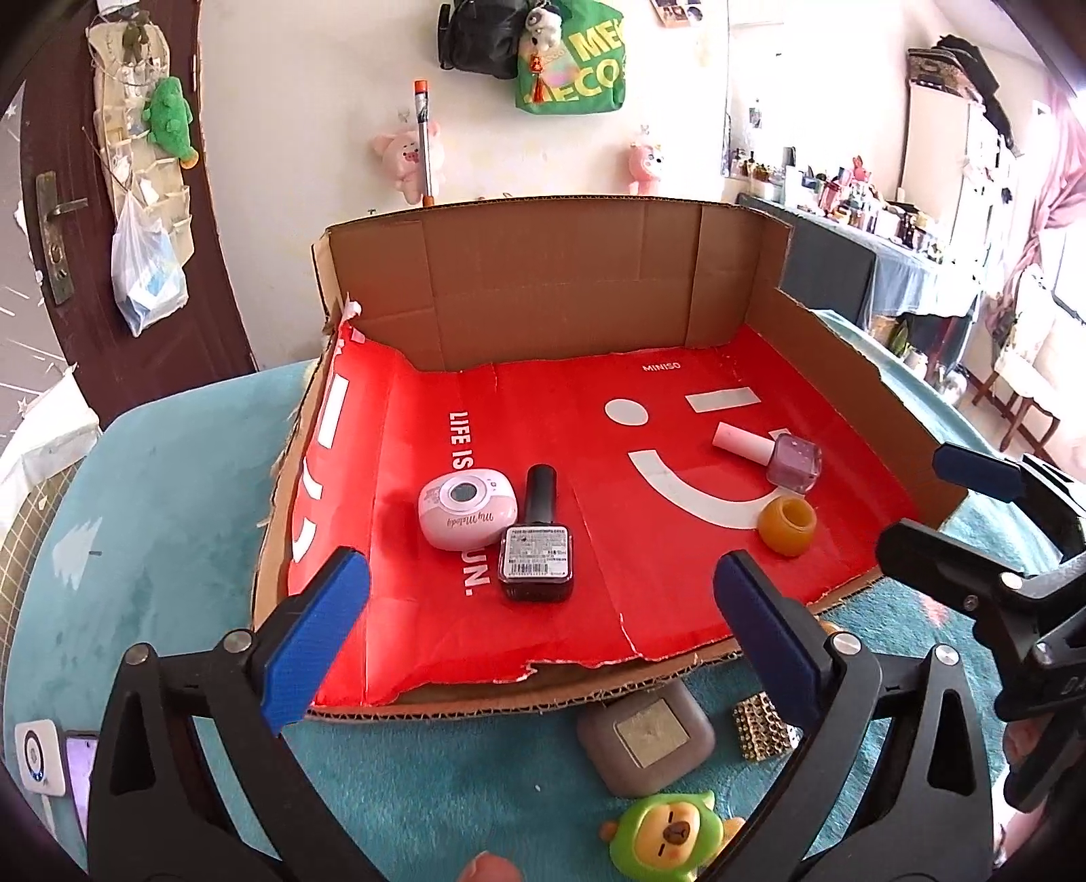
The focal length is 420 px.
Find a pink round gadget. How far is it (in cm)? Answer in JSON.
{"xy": [465, 509], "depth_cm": 20.2}
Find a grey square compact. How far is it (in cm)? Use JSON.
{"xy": [645, 737], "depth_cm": 12.7}
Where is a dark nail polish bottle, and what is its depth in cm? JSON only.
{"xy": [537, 550], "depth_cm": 19.0}
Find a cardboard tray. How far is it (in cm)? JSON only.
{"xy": [564, 285], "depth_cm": 30.9}
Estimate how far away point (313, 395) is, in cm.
21.2
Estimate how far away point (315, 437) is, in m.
0.209
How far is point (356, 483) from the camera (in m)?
0.219
